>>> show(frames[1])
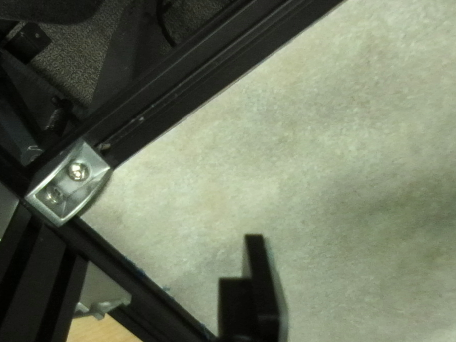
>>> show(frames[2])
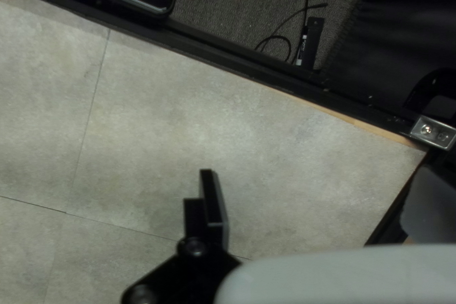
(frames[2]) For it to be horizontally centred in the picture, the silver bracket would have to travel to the left.
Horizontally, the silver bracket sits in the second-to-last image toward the left.
